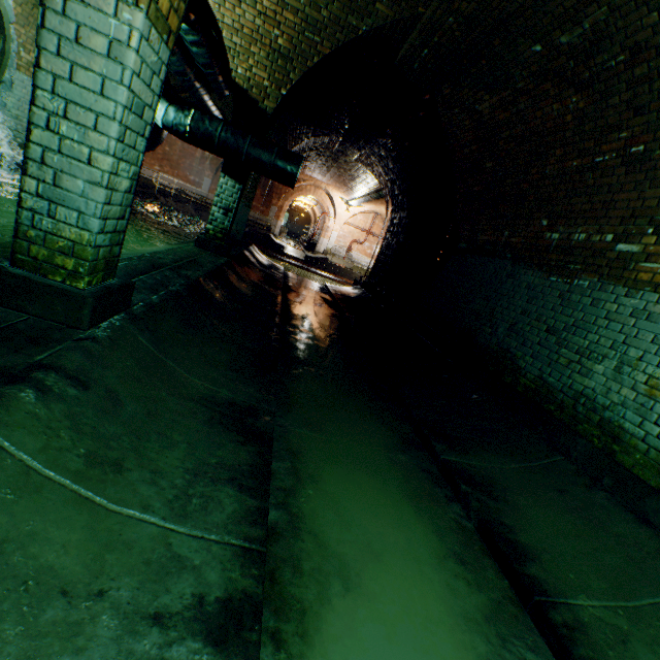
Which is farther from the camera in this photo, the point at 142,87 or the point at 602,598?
the point at 602,598

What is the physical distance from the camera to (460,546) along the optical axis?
7.51 ft

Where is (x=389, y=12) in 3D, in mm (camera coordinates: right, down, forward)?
(837, -4478, 4660)

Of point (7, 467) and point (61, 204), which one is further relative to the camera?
point (61, 204)

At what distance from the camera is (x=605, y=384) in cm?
338

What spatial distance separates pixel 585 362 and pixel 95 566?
444 centimetres

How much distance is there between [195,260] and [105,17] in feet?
12.8

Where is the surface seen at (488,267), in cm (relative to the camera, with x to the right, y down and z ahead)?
(278, -110, 580)

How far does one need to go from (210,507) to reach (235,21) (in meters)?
6.87

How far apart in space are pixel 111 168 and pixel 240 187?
4978 millimetres

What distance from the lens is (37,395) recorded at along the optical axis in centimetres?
150

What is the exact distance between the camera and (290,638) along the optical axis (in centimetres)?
139

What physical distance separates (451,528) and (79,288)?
3.04 meters

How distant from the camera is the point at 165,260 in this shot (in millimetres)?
4648

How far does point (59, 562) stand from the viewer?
1139 mm

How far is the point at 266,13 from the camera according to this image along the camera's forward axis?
5.09 metres

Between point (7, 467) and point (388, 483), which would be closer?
point (7, 467)

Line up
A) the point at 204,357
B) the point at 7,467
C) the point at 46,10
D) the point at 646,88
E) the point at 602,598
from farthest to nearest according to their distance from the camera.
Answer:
the point at 646,88
the point at 204,357
the point at 602,598
the point at 46,10
the point at 7,467

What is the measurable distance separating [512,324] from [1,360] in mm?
5374

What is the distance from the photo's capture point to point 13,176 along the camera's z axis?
6984mm

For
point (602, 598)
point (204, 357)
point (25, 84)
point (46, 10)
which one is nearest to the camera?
point (46, 10)

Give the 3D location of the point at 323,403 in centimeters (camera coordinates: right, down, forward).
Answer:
(-7, 78, 349)

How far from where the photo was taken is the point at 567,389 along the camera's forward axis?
147 inches
